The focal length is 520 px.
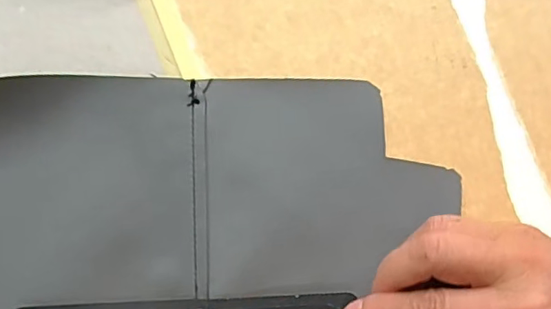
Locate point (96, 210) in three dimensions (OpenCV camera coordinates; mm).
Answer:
(-92, 30, 277)

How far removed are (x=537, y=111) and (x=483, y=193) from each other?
0.203 feet

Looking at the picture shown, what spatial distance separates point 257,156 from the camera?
291 millimetres

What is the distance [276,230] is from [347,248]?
41 millimetres

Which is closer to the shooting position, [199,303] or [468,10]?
[199,303]

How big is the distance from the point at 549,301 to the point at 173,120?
0.680 feet

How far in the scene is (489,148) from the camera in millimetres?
297

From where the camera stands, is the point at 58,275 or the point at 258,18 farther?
the point at 258,18

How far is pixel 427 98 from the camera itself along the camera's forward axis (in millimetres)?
302

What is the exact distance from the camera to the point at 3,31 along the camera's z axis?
299 millimetres

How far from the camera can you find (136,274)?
273 millimetres

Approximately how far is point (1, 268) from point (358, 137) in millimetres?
200

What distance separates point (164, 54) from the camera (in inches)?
11.80

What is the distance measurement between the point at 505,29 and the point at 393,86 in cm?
7.9

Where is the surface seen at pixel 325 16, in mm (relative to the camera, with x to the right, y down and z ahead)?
(30, -80, 308)

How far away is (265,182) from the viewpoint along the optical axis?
0.288m

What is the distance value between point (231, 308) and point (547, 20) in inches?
10.02

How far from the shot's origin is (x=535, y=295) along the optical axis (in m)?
0.213

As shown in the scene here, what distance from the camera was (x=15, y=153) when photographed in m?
0.283

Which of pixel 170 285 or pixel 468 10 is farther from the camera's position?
pixel 468 10

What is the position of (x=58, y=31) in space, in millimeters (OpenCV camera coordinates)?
(-116, -66, 301)
